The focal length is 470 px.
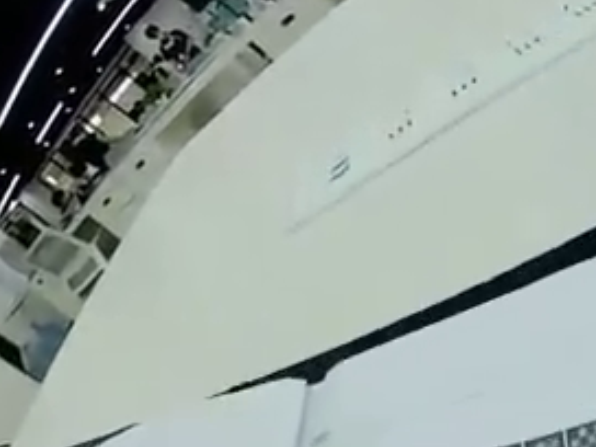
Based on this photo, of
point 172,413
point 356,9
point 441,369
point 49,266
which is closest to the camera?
point 441,369

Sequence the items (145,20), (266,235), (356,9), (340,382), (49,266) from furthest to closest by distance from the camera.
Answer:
1. (145,20)
2. (49,266)
3. (356,9)
4. (266,235)
5. (340,382)

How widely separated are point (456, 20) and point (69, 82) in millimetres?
5805

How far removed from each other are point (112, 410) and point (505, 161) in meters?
0.288

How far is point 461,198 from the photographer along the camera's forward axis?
18.3 centimetres

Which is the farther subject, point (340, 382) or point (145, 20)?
point (145, 20)

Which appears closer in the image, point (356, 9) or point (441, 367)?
point (441, 367)

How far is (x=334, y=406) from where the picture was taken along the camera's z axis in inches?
5.42

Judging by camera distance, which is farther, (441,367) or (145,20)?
(145,20)

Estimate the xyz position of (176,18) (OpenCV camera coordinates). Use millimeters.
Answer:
(-1341, -2622, 5280)

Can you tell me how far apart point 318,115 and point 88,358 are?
0.337 m

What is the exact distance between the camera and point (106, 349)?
40.3cm

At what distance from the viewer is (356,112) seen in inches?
13.56

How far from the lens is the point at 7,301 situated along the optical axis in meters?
3.536

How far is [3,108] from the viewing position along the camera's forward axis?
4595 millimetres

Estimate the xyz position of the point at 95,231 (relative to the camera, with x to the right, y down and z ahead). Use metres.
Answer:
(-1.342, 0.021, 2.896)

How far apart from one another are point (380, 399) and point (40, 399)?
1.734 feet

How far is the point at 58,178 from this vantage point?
479.2 cm

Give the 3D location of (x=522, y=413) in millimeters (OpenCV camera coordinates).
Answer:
(54, 39, 92)

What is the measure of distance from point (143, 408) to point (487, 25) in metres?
0.340

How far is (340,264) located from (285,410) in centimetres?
8.1

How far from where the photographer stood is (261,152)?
463 mm

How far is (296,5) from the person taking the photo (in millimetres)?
1954
